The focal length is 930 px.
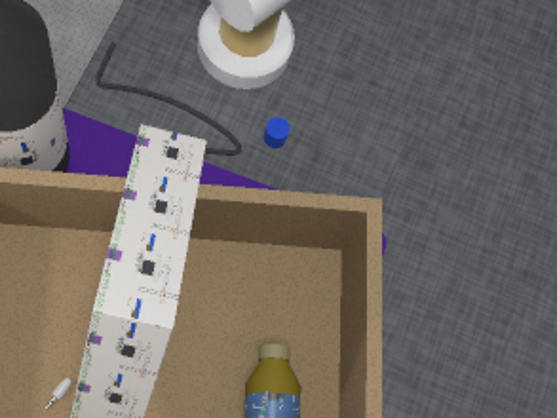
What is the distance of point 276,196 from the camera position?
84.8cm

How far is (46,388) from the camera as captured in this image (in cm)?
87.5

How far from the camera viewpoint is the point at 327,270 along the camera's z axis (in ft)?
3.130

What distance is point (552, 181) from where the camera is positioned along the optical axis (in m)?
1.030

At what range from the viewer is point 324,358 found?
3.026ft

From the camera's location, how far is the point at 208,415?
88.7 cm
